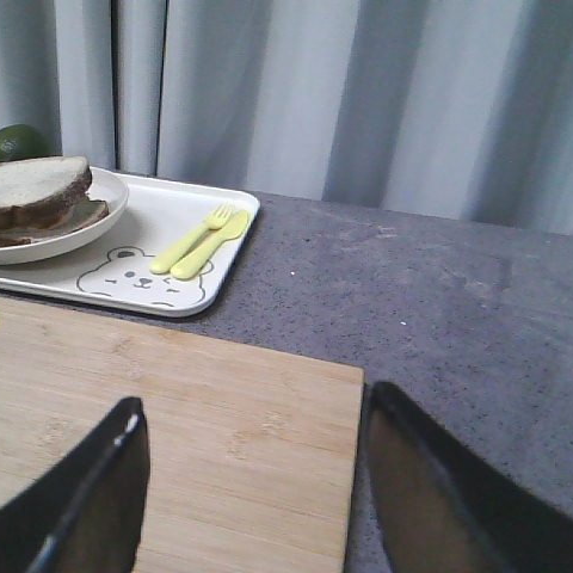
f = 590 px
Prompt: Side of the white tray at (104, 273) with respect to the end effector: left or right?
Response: Going by the photo, left.

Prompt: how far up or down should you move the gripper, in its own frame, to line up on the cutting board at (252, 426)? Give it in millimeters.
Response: It's 145 mm down.

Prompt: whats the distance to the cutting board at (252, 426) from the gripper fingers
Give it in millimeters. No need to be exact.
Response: Distance is 254 mm.

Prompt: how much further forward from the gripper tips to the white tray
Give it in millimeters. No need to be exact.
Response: 405 mm ahead.

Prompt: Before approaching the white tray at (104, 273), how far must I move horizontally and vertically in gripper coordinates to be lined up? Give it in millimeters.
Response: Move the gripper 140 mm left and 119 mm down.

